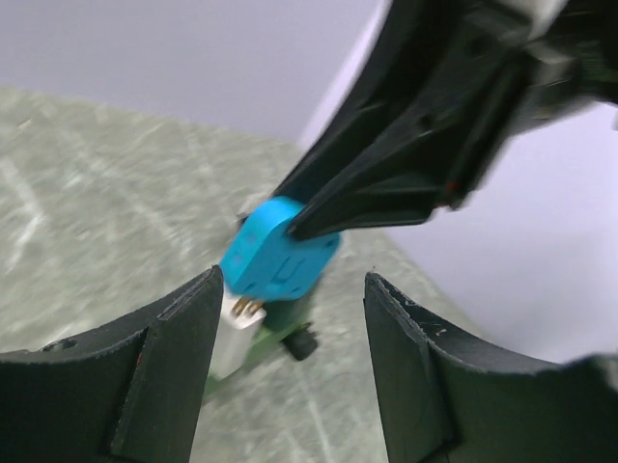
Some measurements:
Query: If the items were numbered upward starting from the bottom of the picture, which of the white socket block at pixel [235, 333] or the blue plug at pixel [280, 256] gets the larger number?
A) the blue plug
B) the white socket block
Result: A
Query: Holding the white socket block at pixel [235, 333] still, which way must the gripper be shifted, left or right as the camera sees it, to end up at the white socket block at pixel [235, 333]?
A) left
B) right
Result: A
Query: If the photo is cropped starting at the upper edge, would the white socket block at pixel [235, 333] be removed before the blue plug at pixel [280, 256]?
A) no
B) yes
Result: A
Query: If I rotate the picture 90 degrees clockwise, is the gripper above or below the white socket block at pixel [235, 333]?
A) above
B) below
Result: B
